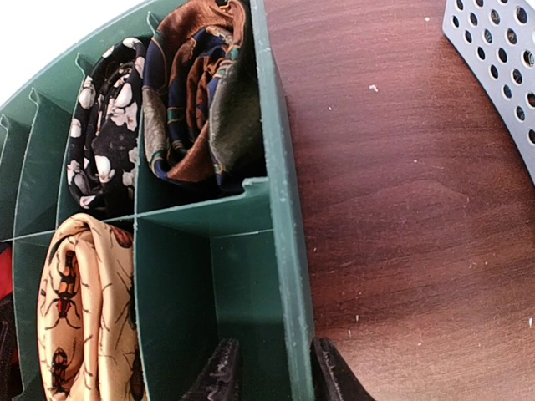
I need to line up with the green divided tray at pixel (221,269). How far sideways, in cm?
For the green divided tray at pixel (221,269): 3.0 cm to the left.
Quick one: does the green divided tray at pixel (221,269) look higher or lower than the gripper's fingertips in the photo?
The green divided tray at pixel (221,269) is higher in the photo.
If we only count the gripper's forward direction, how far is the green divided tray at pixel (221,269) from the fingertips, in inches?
It's 2.6 in.
